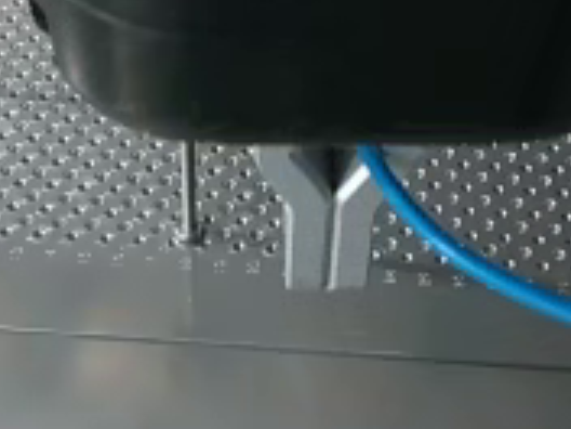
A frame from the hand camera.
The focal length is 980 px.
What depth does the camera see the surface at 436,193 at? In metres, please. 0.625m
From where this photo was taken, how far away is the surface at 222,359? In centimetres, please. 53.5cm
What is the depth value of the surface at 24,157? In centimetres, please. 62.7cm
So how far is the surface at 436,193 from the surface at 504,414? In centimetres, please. 15.8cm
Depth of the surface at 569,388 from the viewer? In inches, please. 21.0in
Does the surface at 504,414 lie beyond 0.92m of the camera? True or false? false
